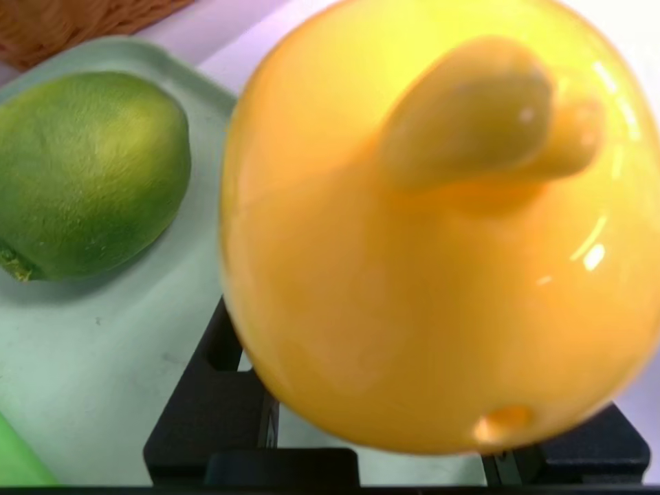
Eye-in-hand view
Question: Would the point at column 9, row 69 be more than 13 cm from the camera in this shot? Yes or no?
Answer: yes

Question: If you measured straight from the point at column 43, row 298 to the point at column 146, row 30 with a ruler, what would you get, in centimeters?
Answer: 17.5 cm

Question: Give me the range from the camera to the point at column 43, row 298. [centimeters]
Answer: 17.4 cm

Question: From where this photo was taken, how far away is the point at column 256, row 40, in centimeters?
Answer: 26.6 cm

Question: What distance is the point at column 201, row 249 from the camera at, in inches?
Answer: 7.5 in

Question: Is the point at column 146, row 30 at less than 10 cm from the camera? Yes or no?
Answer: no

